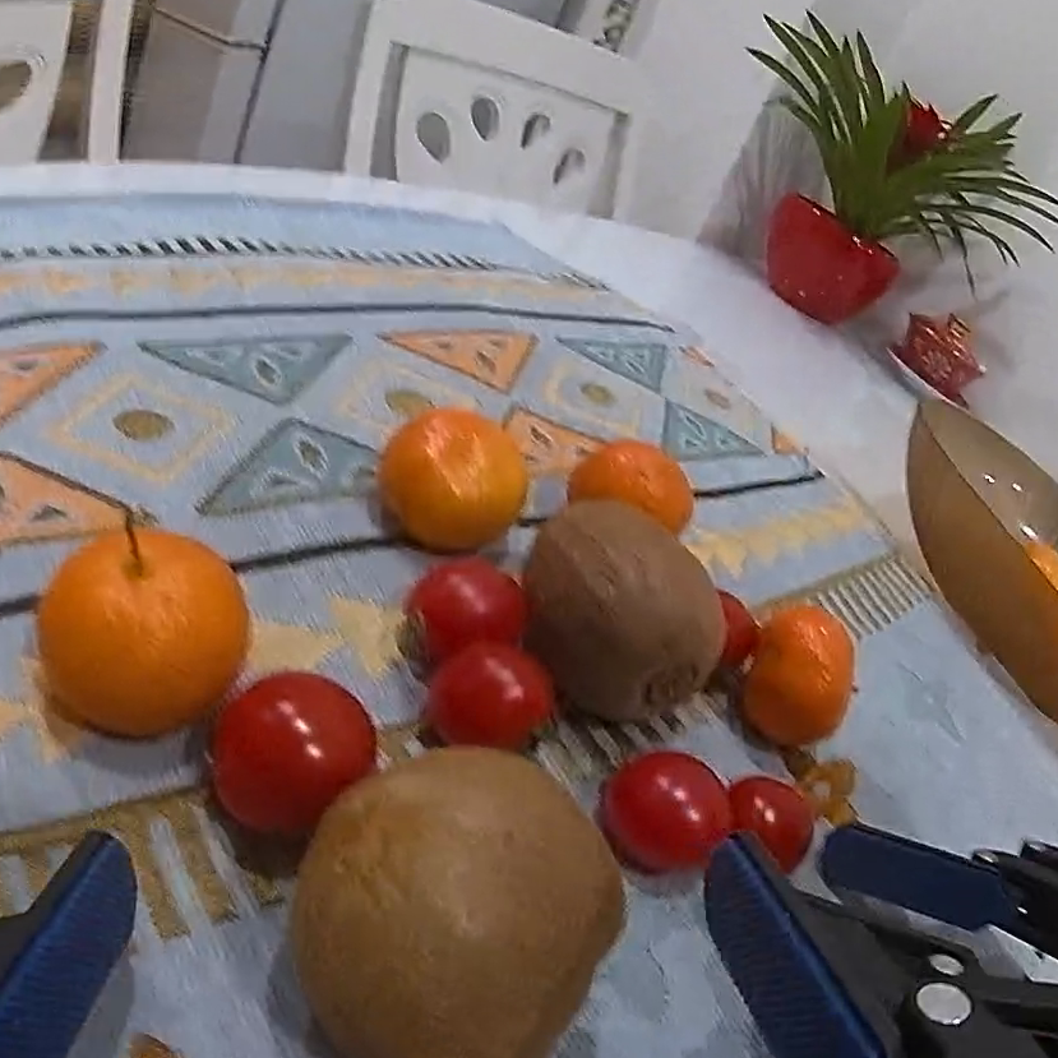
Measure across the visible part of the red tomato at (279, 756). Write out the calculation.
Physical size ≈ 3.3 cm
Opposite edges: (224, 810), (347, 690)
Size in the image = √((347 - 224)² + (810 - 690)²) = 172 px
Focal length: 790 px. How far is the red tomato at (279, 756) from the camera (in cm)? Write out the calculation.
Distance = focal length · physical size / size in the image = 790 · 3.3 / 172 = 15.2 cm
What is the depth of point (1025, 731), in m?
0.288
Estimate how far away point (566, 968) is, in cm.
11.4
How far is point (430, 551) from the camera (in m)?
0.236
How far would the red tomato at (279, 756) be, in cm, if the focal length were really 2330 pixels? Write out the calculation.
Distance = focal length · physical size / size in the image = 2330 · 3.3 / 172 = 44.7 cm
